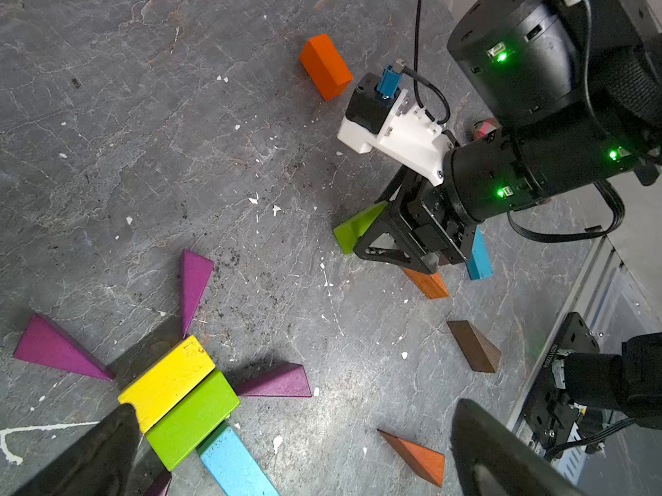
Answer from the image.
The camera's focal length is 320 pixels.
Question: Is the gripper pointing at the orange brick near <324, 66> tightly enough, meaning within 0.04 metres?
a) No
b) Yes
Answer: a

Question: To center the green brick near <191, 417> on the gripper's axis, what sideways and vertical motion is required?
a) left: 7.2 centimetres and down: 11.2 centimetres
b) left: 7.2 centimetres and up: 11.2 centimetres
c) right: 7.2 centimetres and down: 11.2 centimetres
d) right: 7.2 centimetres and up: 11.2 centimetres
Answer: a

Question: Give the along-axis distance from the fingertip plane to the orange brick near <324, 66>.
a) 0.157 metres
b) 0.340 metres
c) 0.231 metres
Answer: b

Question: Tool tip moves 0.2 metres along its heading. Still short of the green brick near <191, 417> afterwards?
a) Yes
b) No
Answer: b

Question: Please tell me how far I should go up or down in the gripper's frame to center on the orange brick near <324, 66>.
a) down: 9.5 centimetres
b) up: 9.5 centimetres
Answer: b

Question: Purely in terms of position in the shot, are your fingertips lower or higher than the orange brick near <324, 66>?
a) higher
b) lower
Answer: b

